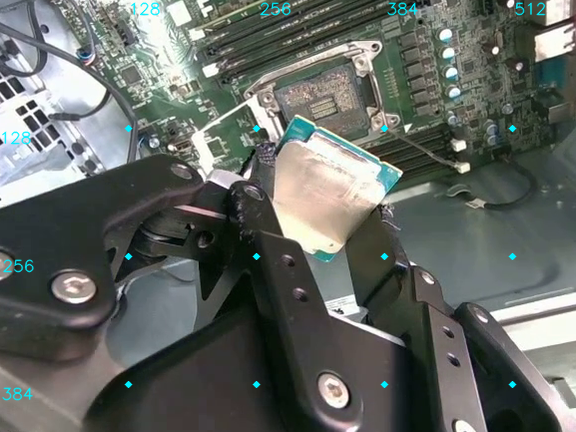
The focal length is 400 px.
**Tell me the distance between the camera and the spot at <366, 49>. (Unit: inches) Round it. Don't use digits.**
Eleven inches

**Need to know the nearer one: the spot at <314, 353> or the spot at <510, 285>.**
The spot at <314, 353>

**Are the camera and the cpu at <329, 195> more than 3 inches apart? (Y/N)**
Y

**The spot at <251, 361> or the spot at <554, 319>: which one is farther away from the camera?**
The spot at <554, 319>

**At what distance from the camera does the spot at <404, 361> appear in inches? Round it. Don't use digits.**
Three inches

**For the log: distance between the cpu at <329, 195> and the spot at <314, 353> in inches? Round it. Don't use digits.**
Three inches

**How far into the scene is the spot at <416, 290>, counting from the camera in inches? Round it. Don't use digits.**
Four inches

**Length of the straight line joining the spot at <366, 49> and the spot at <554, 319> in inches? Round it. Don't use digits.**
Eight inches

